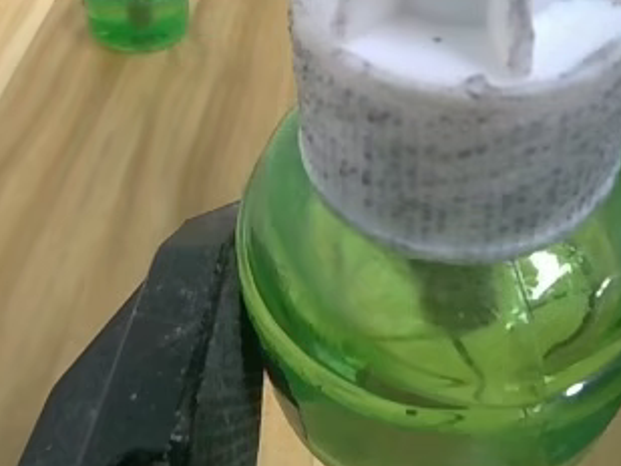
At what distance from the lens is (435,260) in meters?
0.062

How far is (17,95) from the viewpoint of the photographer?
28.2 cm

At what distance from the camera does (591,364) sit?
0.228 feet

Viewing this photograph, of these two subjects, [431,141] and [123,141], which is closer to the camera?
[431,141]

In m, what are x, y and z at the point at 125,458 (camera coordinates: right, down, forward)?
(-0.014, 0.016, 0.061)

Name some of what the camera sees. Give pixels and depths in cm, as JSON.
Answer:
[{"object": "white ribbed cap", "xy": [473, 83], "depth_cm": 5.1}]

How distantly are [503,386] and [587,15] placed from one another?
1.24 inches

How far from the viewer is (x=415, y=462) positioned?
2.89 inches

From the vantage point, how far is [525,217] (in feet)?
0.194

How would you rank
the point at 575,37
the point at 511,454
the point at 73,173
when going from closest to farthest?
the point at 575,37
the point at 511,454
the point at 73,173

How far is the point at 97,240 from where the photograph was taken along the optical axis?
0.812 ft

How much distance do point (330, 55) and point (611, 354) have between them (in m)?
0.038

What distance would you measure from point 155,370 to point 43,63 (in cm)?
25.4

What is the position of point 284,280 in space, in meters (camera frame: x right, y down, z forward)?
(-0.002, 0.004, 0.070)

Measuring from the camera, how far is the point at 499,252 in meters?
0.061

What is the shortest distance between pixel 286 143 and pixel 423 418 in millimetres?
27

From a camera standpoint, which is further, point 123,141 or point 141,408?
point 123,141

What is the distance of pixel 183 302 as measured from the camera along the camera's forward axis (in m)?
0.070
